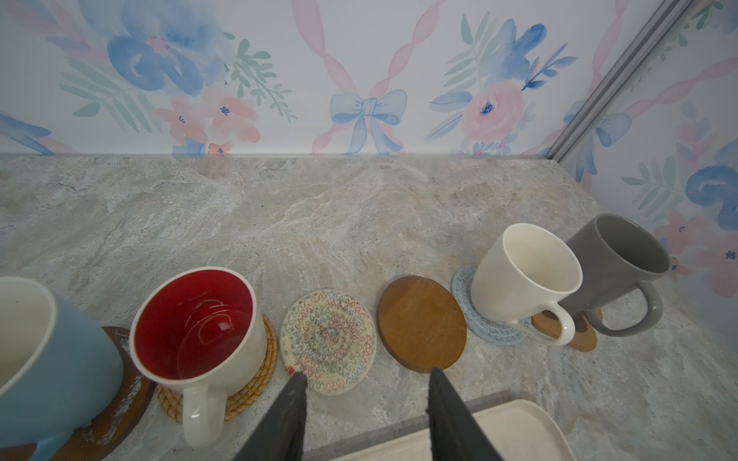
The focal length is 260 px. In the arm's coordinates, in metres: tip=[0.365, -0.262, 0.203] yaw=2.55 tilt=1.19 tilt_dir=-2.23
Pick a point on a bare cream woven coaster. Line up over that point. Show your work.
Bare cream woven coaster: at (329, 341)
Where the gripper would land: (327, 442)
Offset right in the image ≈ -0.004 m
Offset up in the image ≈ 0.082 m
Image right, in the arm's axes = (cos(yaw), sin(yaw)) = (cos(2.55), sin(2.55)) = (-0.830, 0.558)
Image up, in the arm's axes = (-sin(yaw), cos(yaw)) = (-0.558, -0.830)
Move = offset right × image right + offset up × image up = -0.004 × (-0.830, 0.558) + 0.082 × (-0.558, -0.830) = (-0.042, -0.070) m
Goal = tip + move = (0.365, -0.262) + (-0.042, -0.070) = (0.323, -0.332) m
Distance to move = √((-0.042)² + (-0.070)²) = 0.082 m
Lined up before the move (within 0.02 m)? 0.082 ≥ 0.02, so no
